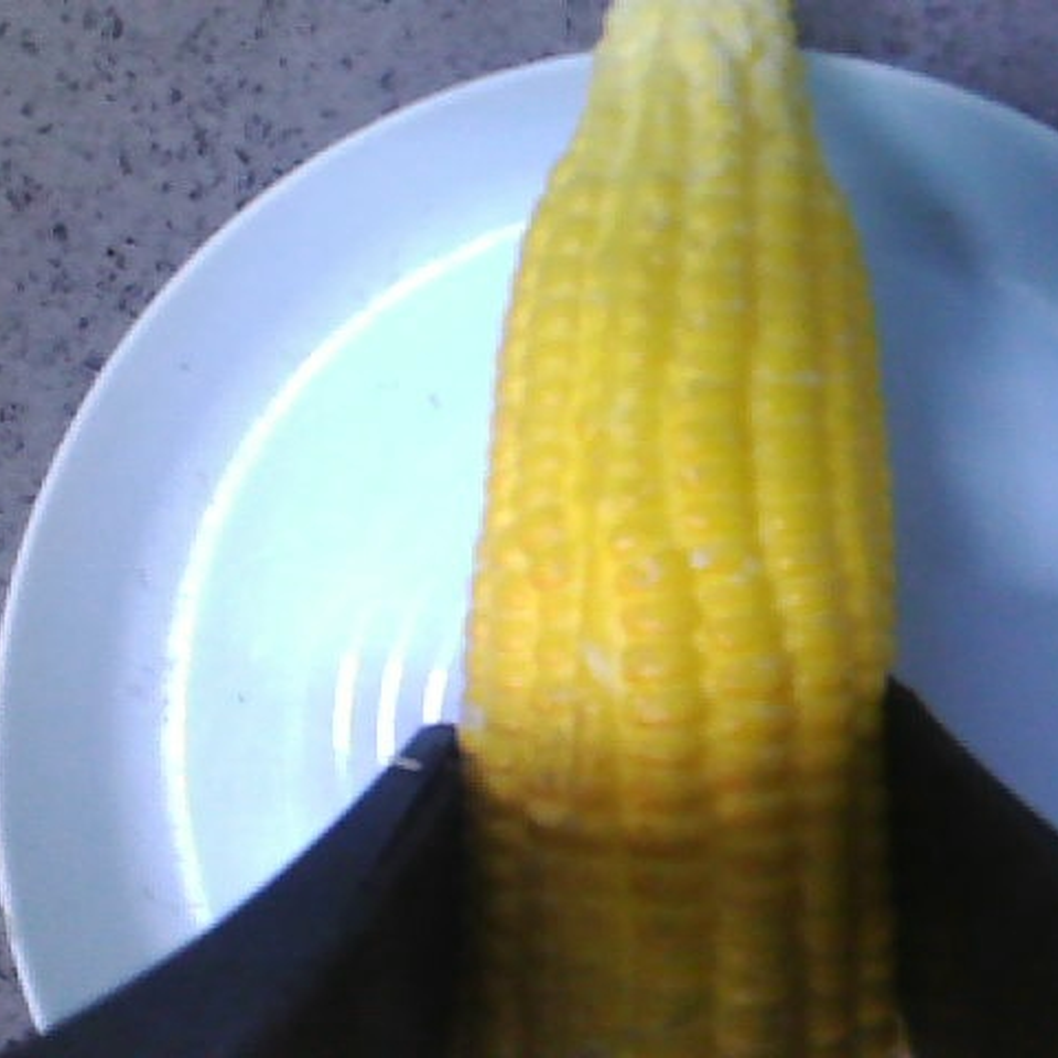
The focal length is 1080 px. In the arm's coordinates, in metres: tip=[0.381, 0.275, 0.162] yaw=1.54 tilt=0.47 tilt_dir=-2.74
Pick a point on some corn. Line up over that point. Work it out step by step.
Corn: at (679, 627)
Spot straight below the gripper: (684, 801)
Gap right in the picture ≈ 0.003 m
Gap up in the picture ≈ 0.020 m
Picture right, in the arm's axes = (cos(yaw), sin(yaw)) = (cos(1.54), sin(1.54)) = (0.031, 1.000)
Picture up, in the arm's axes = (-sin(yaw), cos(yaw)) = (-1.000, 0.031)
Move = gap right × picture right + gap up × picture up = 0.003 × (0.031, 1.000) + 0.020 × (-1.000, 0.031) = (-0.020, 0.004) m
Goal = tip + move = (0.381, 0.275) + (-0.020, 0.004) = (0.361, 0.279) m
Distance to move = √((-0.020)² + 0.004²) = 0.02040 m
Lined up to begin with (within 0.02 m)? 0.02040 ≥ 0.02, so no
